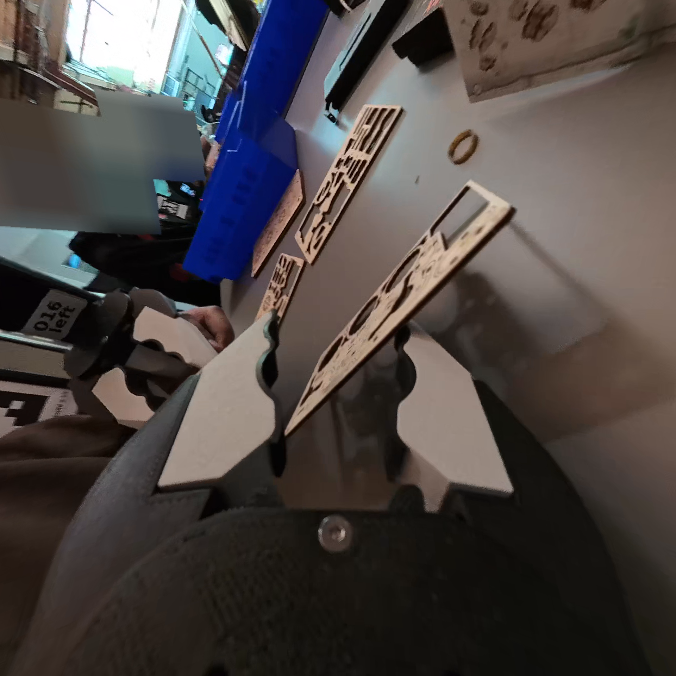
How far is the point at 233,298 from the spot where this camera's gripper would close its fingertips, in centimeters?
49.2

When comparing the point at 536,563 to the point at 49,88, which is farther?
the point at 49,88

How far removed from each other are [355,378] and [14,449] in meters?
0.422

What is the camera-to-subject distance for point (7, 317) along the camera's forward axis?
0.186m

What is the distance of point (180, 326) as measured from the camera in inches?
7.52

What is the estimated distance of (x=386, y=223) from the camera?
0.747 ft

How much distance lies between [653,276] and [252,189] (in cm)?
48.2

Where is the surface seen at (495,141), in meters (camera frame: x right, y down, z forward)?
(0.091, -0.114, 0.164)

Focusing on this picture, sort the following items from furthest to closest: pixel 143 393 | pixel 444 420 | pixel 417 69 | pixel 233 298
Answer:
pixel 233 298, pixel 417 69, pixel 143 393, pixel 444 420

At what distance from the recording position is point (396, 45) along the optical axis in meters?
0.240

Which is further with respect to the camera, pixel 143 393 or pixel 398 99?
pixel 398 99

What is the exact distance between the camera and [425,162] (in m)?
0.209

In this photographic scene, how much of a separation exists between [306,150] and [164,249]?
0.858 metres

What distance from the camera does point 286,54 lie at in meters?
0.631

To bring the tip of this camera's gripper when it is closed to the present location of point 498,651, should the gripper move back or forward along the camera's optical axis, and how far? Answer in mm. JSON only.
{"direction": "back", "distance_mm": 114}

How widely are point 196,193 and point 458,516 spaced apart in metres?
1.433

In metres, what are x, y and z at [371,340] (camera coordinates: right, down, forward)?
(0.015, 0.001, 0.127)

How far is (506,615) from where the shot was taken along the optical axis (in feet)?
0.135

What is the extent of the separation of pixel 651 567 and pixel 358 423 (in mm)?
136

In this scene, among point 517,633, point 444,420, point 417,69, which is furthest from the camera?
point 417,69

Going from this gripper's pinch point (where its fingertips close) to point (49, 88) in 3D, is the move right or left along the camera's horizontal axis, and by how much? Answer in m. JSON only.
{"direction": "left", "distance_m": 4.297}

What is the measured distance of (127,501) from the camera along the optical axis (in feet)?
0.190

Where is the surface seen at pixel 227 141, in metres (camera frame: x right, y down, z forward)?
(-0.218, -0.391, 0.563)

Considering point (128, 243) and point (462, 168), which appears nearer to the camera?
point (462, 168)

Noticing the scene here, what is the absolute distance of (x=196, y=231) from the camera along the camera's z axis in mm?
491

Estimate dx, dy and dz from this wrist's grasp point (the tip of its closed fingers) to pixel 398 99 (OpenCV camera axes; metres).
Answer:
(0.057, -0.208, 0.112)

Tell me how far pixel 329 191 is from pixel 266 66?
548 millimetres
